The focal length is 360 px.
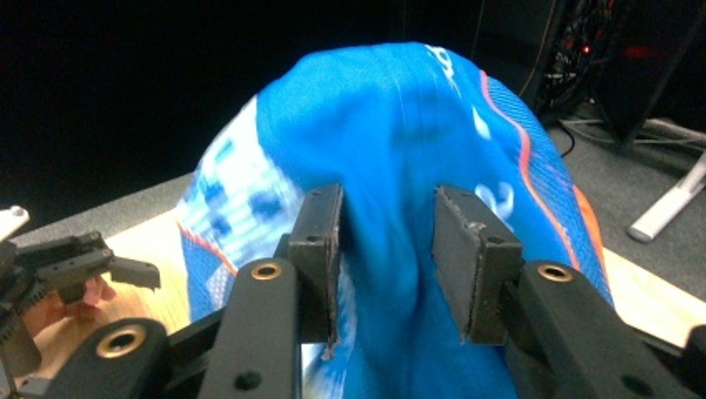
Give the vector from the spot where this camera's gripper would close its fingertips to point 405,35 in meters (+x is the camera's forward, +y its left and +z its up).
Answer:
(1.293, -0.199, 0.644)

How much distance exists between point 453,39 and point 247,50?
76.5cm

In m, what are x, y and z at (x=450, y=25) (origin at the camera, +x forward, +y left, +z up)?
(1.354, -0.369, 0.652)

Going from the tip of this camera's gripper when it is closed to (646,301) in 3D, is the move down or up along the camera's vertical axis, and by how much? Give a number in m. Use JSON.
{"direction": "down", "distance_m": 0.095}

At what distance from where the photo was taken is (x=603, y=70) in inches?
65.38

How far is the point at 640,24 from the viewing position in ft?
4.61

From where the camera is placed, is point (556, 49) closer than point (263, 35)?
No

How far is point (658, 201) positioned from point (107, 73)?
1.85 meters

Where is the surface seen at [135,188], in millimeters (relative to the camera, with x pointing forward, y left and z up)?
(1232, 741, 36)

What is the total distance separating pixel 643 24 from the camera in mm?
1375

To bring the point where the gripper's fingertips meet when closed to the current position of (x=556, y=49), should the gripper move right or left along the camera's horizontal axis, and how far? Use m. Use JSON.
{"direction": "right", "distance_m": 0.856}

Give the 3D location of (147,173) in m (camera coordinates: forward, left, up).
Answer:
(1.224, 0.696, 0.086)

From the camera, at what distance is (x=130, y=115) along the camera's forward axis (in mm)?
1086

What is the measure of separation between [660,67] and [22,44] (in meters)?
1.86

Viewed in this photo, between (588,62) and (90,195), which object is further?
(588,62)

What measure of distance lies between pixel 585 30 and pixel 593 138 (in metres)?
0.49

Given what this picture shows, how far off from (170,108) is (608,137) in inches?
73.22

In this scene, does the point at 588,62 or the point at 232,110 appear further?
the point at 588,62

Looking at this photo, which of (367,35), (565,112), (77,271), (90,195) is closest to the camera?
(77,271)

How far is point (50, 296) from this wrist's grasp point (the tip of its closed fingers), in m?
0.32

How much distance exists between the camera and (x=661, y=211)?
1.26 m

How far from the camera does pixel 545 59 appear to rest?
1287 mm

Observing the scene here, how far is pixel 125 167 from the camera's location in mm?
1169

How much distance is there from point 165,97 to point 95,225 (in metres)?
0.51

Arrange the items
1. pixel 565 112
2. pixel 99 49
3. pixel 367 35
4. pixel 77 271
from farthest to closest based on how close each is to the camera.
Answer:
pixel 565 112 > pixel 367 35 > pixel 99 49 > pixel 77 271

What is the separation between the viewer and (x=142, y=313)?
36.1 cm

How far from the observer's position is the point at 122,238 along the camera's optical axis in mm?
443
